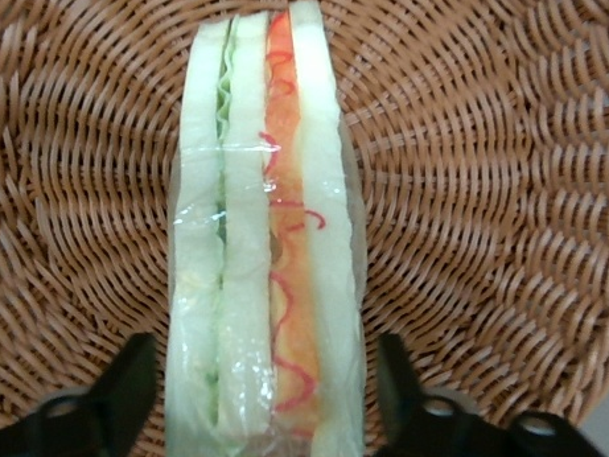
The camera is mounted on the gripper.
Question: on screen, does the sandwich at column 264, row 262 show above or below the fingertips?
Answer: above

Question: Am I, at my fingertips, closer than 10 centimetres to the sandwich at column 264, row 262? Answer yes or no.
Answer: yes

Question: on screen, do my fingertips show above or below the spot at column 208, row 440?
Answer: above

